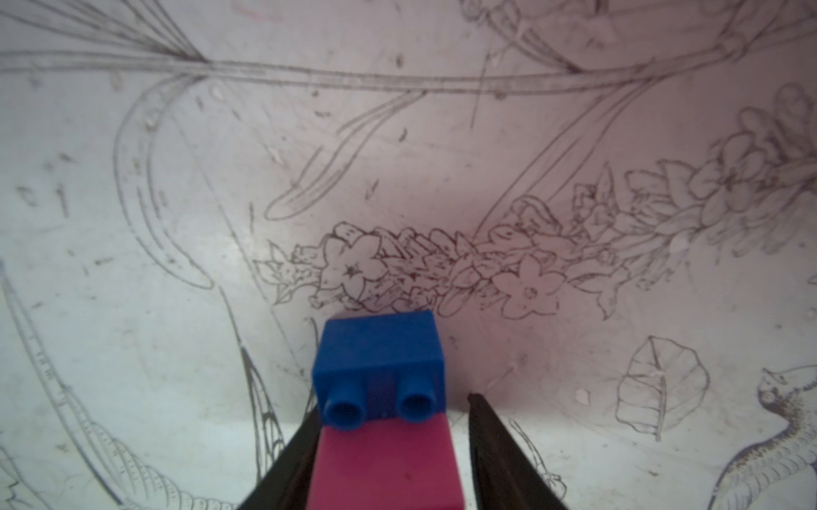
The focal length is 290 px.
the blue square plastic brick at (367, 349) lateral displacement relative to the gripper: left by 0.9 cm
camera-to-blue square plastic brick distance: 7.3 cm
